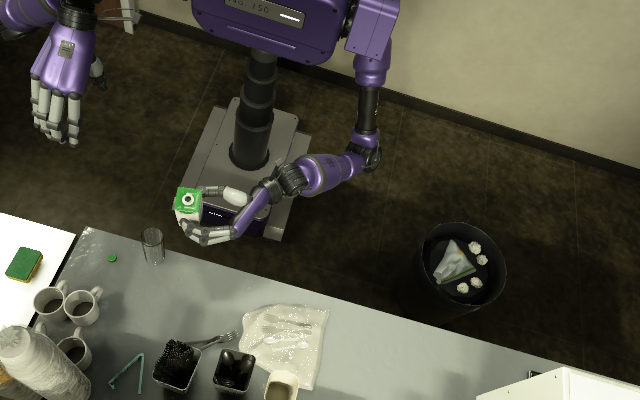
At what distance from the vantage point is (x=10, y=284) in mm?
1498

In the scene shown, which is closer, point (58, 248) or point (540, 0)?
point (58, 248)

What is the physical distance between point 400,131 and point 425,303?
49.13 inches

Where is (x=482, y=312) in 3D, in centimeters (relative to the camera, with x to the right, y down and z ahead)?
(86.7, 60.0, 276.1)

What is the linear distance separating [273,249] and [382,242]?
1.984ft

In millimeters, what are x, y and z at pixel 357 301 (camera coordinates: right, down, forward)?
(192, 519, 2646)

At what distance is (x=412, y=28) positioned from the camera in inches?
112.48

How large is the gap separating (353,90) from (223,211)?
1347mm

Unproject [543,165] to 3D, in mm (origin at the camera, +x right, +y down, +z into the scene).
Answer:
(1453, -224, 3365)

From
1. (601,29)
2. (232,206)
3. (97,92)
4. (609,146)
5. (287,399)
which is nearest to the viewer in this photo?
(287,399)

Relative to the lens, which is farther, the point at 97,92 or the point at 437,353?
the point at 97,92

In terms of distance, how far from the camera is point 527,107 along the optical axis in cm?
315.6

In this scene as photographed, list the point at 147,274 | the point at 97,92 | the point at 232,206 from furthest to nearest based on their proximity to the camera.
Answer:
1. the point at 97,92
2. the point at 232,206
3. the point at 147,274

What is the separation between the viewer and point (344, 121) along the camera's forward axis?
320.2 cm

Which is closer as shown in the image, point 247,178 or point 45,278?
point 45,278

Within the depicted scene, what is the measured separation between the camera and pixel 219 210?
2458 mm

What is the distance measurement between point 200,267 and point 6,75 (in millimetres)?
2033

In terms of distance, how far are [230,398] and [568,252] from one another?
7.748ft

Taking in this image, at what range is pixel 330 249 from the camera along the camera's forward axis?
9.046 feet

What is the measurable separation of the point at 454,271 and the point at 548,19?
1393mm

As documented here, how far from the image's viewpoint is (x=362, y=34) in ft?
5.424

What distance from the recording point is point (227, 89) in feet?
10.286

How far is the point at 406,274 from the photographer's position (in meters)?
2.522
